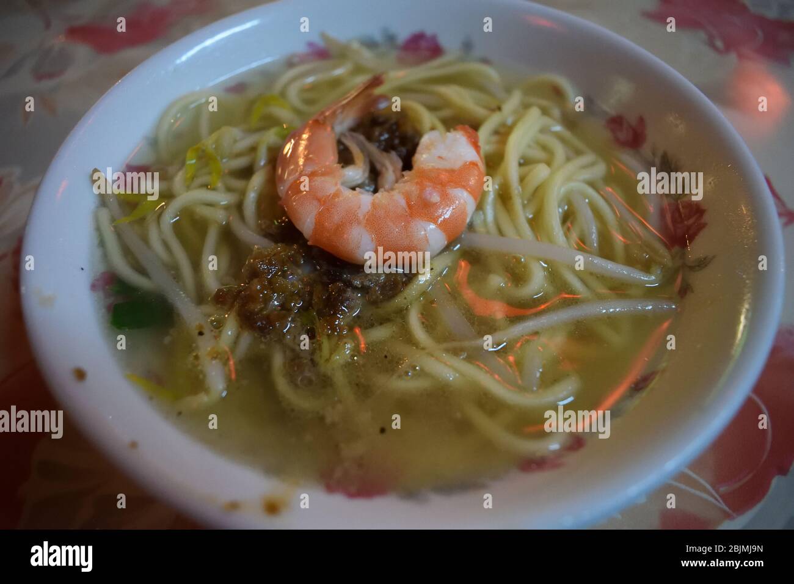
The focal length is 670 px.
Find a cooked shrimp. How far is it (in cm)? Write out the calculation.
Location: (388, 209)
Edges: (276, 177), (478, 196)
Apparent span = sqrt((478 - 276)^2 + (196 - 177)^2) = 203 px
True span ≈ 4.7 cm
Depth = focal length * true span / apparent span = 670 * 4.7 / 203 = 15.5 cm
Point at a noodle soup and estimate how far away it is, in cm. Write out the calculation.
Location: (391, 335)
Edges: (109, 280), (677, 283)
Apparent span = sqrt((677 - 109)^2 + (283 - 280)^2) = 568 px
True span ≈ 13.1 cm
Depth = focal length * true span / apparent span = 670 * 13.1 / 568 = 15.5 cm
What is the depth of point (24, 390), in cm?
15.2
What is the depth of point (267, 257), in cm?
15.2
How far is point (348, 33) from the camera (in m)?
0.206
